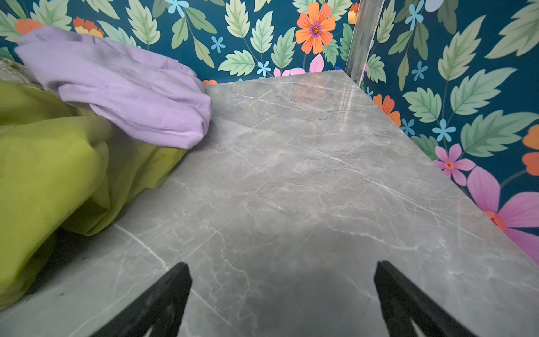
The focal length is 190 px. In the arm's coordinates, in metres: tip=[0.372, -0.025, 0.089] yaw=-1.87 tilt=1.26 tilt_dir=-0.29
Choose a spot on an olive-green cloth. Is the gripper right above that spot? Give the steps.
Olive-green cloth: pixel (75, 167)
Spot straight below the gripper: (282, 305)
Gap right in the picture ~ -0.135 m
Gap up in the picture ~ 0.056 m
Picture right, in the arm's axes = (cos(yaw), sin(yaw)) = (cos(-1.87), sin(-1.87)) = (-0.295, -0.956)
Picture up, in the arm's axes = (-sin(yaw), cos(yaw)) = (0.956, -0.295)
Move = gap right * picture right + gap up * picture up = -0.135 * (-0.295, -0.956) + 0.056 * (0.956, -0.295) = (0.093, 0.113) m
Target = tip + move = (0.372, -0.025) + (0.093, 0.113) = (0.465, 0.088) m
Length of the move = sqrt(0.093**2 + 0.113**2) = 0.146 m
Lined up (within 0.02 m)? 0.146 >= 0.02, so no
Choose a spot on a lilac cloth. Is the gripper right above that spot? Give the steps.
Lilac cloth: pixel (135, 86)
Spot straight below the gripper: (282, 305)
Gap right in the picture ~ -0.145 m
Gap up in the picture ~ 0.155 m
Picture right, in the arm's axes = (cos(yaw), sin(yaw)) = (cos(-1.87), sin(-1.87)) = (-0.295, -0.956)
Picture up, in the arm's axes = (-sin(yaw), cos(yaw)) = (0.956, -0.295)
Move = gap right * picture right + gap up * picture up = -0.145 * (-0.295, -0.956) + 0.155 * (0.956, -0.295) = (0.191, 0.093) m
Target = tip + move = (0.372, -0.025) + (0.191, 0.093) = (0.563, 0.068) m
Length of the move = sqrt(0.191**2 + 0.093**2) = 0.212 m
Lined up (within 0.02 m)? 0.212 >= 0.02, so no
